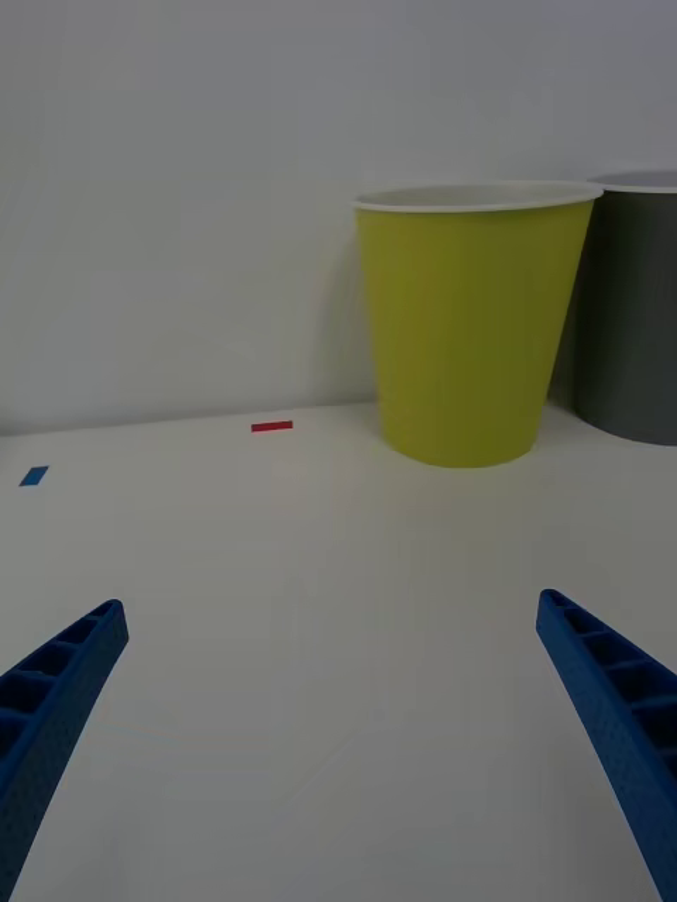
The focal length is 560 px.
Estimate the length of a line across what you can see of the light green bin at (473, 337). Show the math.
Physical span ≈ 27.8 cm
Edge pixels: (478, 186), (478, 467)
Span in pixels = 467 - 186 = 281 px
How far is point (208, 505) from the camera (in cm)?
48.0
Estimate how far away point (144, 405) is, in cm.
63.8
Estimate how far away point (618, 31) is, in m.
0.511
